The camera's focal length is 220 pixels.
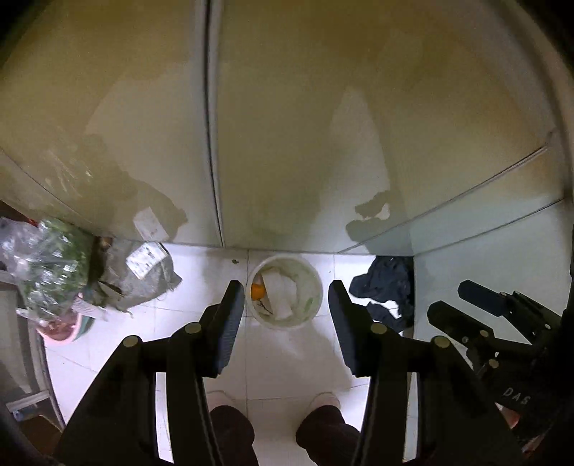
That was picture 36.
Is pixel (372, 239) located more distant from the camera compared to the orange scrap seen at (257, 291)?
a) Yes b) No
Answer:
b
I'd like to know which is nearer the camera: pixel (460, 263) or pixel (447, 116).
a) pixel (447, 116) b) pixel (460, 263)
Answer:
a
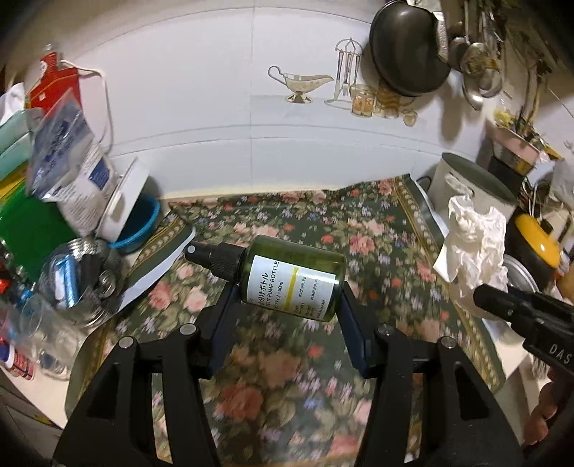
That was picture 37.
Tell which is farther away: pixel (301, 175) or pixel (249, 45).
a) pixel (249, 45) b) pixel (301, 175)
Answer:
b
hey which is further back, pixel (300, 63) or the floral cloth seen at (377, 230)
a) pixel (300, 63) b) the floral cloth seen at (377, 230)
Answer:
b
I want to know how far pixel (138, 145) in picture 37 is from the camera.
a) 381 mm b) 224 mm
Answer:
a
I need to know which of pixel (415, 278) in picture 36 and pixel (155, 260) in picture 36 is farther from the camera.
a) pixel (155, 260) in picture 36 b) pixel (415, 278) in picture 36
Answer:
b
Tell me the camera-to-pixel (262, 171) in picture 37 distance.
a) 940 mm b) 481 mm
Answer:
b
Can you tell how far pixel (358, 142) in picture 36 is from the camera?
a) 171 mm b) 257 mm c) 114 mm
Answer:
a
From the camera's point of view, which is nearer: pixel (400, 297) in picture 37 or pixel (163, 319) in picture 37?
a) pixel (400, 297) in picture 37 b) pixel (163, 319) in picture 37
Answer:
b
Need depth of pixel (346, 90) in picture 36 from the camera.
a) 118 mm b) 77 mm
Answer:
a
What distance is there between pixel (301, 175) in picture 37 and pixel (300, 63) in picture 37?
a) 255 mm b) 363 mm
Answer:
a
